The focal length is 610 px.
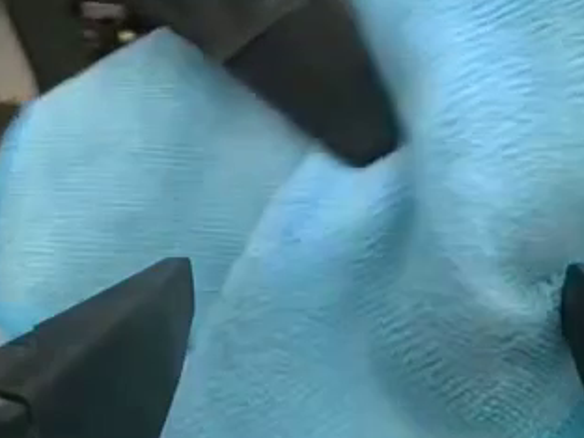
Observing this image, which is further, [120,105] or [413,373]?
[120,105]

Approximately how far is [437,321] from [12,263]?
0.339ft

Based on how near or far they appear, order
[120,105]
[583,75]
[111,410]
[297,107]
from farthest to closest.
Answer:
[120,105], [297,107], [583,75], [111,410]

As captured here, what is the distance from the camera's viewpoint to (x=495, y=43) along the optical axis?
109 millimetres

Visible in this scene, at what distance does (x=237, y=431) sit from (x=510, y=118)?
0.085 metres

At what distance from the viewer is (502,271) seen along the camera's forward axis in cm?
10.8

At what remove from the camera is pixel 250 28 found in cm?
12.4

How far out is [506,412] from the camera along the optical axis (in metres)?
0.113

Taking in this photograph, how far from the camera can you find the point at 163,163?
145 mm

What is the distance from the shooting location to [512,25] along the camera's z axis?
0.356 feet

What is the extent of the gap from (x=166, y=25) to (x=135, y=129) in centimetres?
2.7

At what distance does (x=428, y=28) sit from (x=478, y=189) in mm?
33

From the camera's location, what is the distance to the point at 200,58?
14.1cm

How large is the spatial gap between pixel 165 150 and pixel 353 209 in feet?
0.166

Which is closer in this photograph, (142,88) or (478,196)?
(478,196)

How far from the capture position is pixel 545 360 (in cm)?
11.0

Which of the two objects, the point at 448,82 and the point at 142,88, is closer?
the point at 448,82

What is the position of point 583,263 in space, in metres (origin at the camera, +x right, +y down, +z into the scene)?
(0.051, 0.008, 0.103)

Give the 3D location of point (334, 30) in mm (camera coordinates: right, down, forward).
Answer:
(9, -38, 119)

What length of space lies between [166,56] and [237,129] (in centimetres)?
2.5

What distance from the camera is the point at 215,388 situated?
0.133 meters

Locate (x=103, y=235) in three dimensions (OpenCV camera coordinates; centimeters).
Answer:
(-4.5, 0.4, 14.7)

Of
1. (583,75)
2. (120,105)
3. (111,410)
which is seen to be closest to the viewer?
(111,410)
